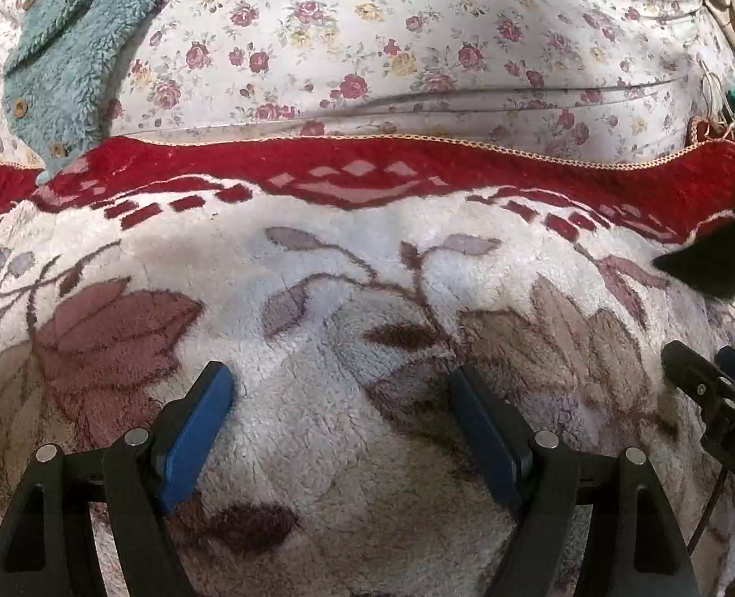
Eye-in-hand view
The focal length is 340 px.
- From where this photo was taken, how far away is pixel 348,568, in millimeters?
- It's roughly 76 millimeters from the lens.
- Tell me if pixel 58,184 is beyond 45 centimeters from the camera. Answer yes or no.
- no
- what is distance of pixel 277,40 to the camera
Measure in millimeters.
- Close to 241 millimeters.
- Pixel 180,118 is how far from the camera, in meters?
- Around 0.270 meters.
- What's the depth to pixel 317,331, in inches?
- About 5.2 inches.
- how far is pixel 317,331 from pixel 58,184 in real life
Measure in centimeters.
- Best guess: 27.6 centimeters.
